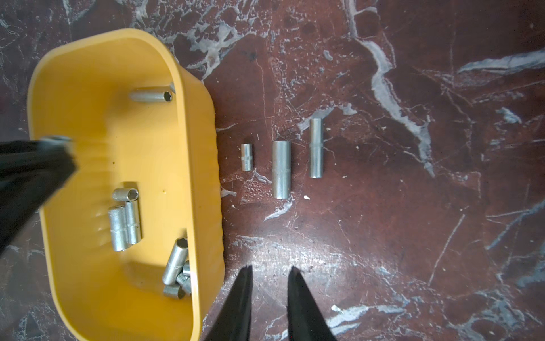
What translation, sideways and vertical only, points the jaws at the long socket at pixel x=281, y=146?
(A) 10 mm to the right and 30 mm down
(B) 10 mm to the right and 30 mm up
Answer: B
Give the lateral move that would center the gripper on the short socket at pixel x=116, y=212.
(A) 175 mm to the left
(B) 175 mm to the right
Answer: A
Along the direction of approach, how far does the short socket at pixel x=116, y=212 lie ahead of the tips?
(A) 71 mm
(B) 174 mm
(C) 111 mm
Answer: C
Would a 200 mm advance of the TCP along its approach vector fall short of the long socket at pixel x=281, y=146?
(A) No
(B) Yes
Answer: A
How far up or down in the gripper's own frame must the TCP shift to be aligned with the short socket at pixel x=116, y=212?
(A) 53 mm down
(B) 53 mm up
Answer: A
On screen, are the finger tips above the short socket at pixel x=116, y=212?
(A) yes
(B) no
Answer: B
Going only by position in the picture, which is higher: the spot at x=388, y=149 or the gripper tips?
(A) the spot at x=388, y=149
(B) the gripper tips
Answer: A
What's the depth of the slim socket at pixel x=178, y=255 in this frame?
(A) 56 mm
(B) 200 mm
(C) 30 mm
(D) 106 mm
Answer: B
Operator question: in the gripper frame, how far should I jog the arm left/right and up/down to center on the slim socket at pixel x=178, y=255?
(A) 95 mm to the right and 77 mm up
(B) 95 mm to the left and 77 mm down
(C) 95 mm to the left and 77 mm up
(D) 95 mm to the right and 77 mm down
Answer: B
